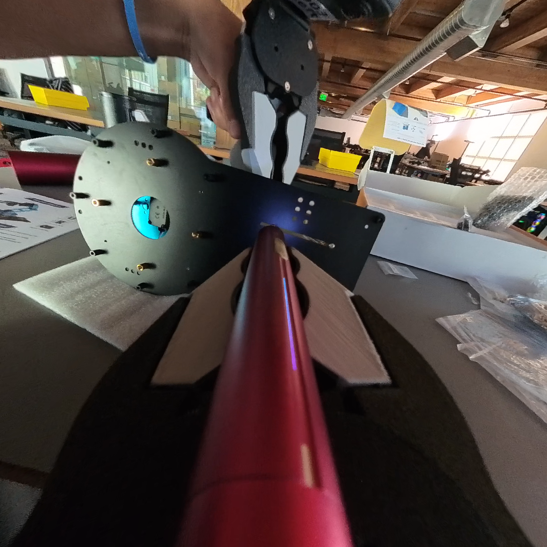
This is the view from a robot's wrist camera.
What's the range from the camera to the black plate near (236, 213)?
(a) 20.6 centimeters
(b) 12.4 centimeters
a
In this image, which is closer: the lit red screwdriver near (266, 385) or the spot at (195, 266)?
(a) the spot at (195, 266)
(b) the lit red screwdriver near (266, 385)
b
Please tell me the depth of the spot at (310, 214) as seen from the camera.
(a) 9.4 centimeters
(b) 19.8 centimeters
b
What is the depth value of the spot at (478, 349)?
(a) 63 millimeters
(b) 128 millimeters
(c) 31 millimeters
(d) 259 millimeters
d
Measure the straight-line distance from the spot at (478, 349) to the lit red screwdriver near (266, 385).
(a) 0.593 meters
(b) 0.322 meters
b
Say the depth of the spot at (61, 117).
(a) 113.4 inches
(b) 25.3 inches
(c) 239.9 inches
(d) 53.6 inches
d
